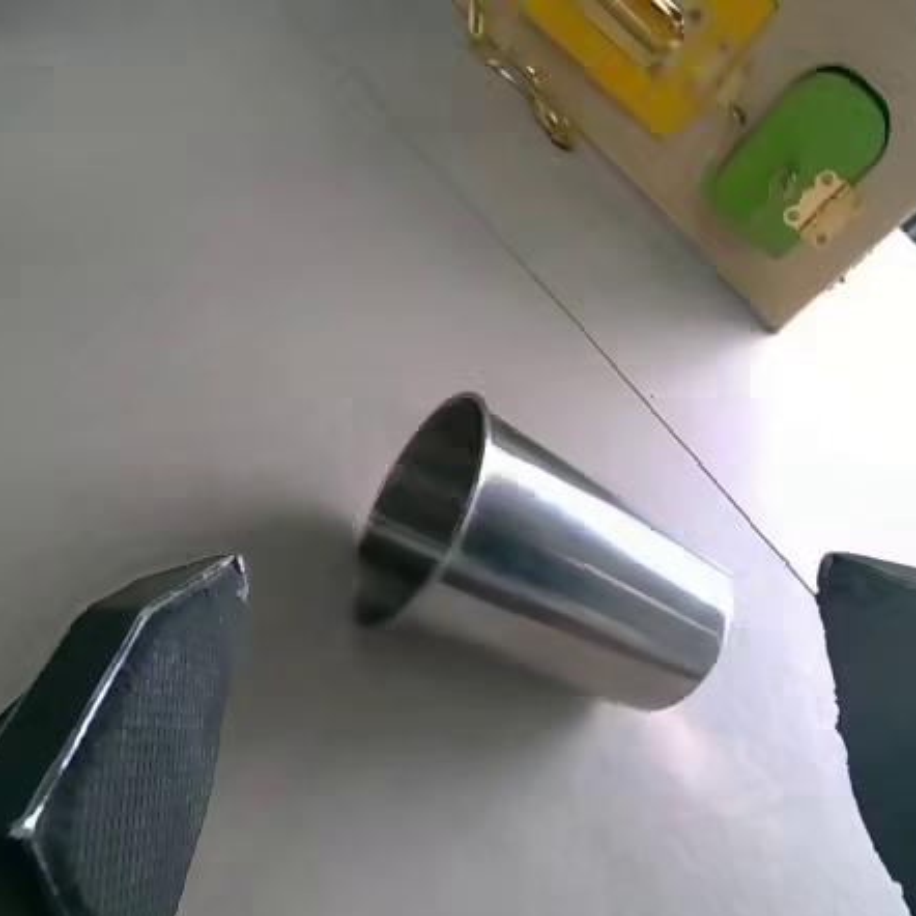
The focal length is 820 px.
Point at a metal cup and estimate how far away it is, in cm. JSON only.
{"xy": [539, 560], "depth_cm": 17.0}
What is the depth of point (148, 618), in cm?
7.5
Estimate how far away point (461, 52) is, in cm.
37.3
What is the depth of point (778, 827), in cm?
22.2
